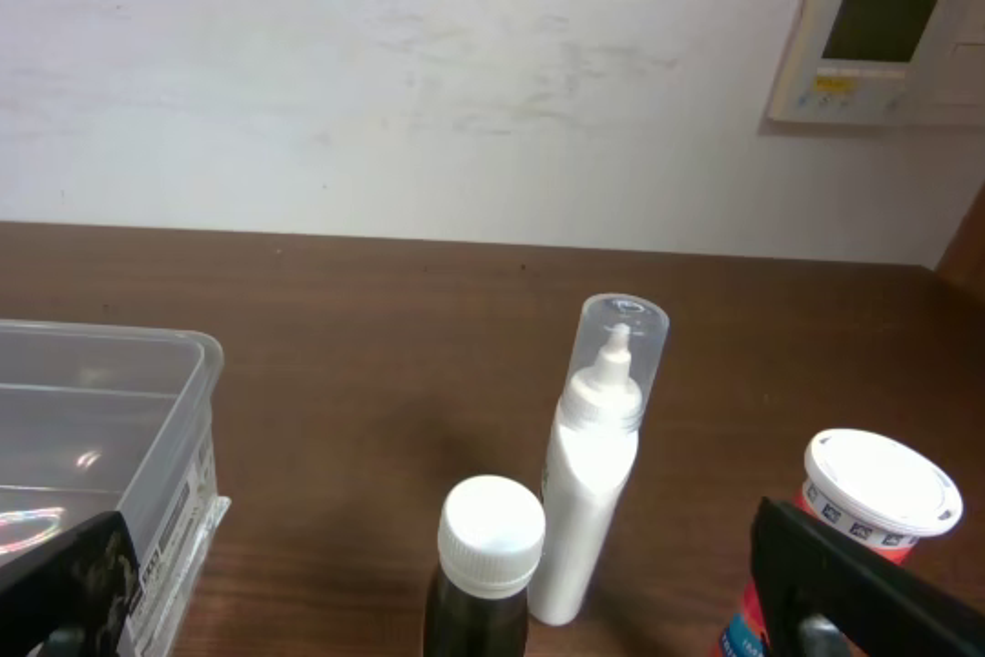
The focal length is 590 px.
Measuring in pixels up from the bottom edge of the photo, is the spray bottle at [624, 325] at a lesser height than the dark bottle at [493, 517]?
A) no B) yes
A

Ranking the objects by how close they appear to the image's bottom edge, closest first, does the spray bottle at [624, 325] rank above the dark bottle at [493, 517]?
A) no B) yes
A

